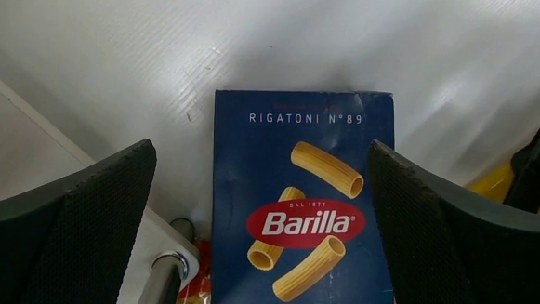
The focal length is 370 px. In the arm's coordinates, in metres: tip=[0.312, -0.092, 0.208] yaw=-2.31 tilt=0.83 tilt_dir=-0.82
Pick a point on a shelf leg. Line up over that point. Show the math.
Shelf leg: at (152, 292)
Spot straight below the gripper: (251, 117)
Error right in the image ≈ -0.065 m
Error up in the image ≈ -0.112 m
Image right, in the arm's axes = (cos(yaw), sin(yaw)) = (cos(-2.31), sin(-2.31)) = (-0.674, -0.739)
Image up, in the arm's axes = (-sin(yaw), cos(yaw)) = (0.739, -0.674)
Move = error right × image right + error up × image up = -0.065 × (-0.674, -0.739) + (-0.112) × (0.739, -0.674) = (-0.039, 0.124) m
Target = tip + move = (0.312, -0.092) + (-0.039, 0.124) = (0.273, 0.032) m
Distance to move = √((-0.039)² + 0.124²) = 0.130 m
Lined up already (within 0.02 m)? 0.130 ≥ 0.02, so no
